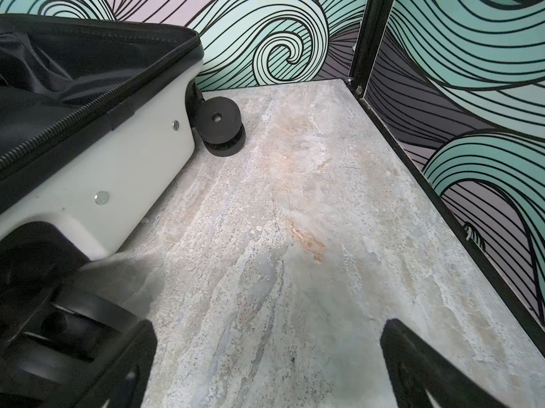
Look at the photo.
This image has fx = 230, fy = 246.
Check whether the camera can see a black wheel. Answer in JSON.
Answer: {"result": true}
